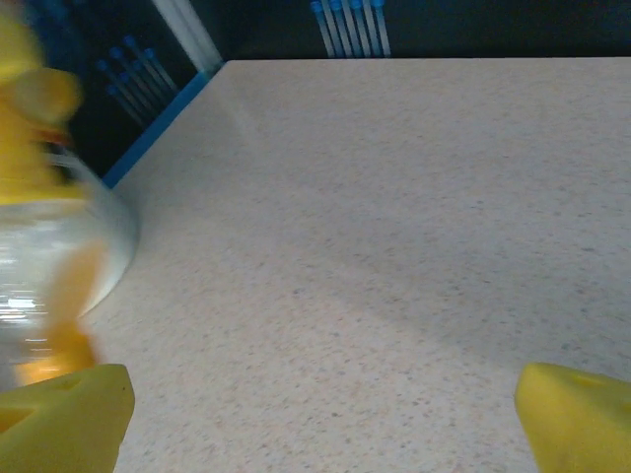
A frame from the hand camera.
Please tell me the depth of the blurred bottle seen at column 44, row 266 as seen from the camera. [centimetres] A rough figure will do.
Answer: About 17 centimeters.
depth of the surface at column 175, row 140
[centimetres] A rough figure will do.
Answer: About 71 centimeters.
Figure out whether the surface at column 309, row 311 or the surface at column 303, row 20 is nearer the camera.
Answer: The surface at column 309, row 311.
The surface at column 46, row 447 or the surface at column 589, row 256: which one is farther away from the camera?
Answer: The surface at column 589, row 256.
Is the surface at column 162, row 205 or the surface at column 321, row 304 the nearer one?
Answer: The surface at column 321, row 304.
